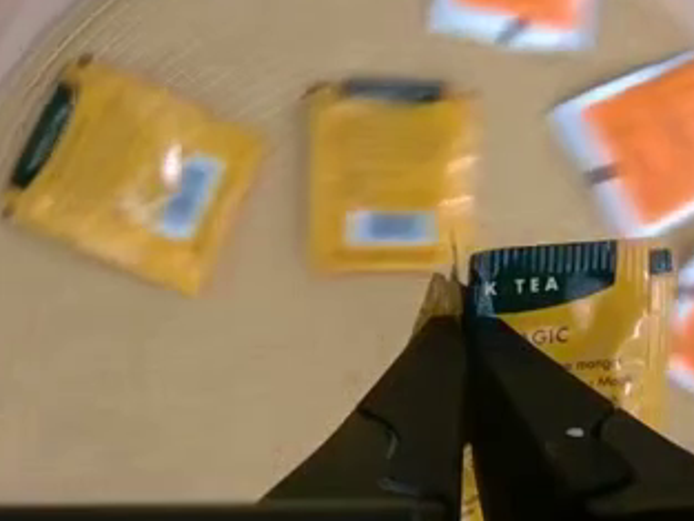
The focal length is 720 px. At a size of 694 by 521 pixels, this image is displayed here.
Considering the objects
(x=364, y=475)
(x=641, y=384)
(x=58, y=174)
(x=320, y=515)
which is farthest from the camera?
(x=58, y=174)

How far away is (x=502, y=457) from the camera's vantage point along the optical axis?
3.30 inches

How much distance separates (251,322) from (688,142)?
19.7 centimetres

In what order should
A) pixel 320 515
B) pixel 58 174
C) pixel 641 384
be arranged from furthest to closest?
pixel 58 174 > pixel 641 384 > pixel 320 515

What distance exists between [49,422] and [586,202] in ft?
0.72

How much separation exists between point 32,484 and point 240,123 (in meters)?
0.15

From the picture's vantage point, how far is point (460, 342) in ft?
0.31

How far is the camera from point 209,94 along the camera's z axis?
0.905 ft

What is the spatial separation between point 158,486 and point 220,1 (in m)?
0.18

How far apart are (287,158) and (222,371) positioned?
83 mm

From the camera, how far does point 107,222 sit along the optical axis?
0.27 m

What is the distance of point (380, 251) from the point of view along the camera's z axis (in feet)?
0.91

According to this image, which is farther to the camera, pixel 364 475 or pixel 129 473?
pixel 129 473

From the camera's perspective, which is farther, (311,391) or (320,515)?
(311,391)

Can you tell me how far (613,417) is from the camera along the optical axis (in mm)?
72

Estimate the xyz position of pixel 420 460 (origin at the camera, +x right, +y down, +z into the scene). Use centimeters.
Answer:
(0.7, 1.8, 6.4)

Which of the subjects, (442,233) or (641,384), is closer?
(641,384)

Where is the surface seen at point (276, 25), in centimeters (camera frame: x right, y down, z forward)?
(-2.7, -9.2, 28.0)

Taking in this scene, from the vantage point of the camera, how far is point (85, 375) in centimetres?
26.5

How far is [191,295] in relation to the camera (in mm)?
270

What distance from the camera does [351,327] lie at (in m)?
0.28

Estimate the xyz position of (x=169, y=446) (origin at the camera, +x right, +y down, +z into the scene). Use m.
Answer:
(-0.063, 0.067, 0.267)

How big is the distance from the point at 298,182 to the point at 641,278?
17.9cm
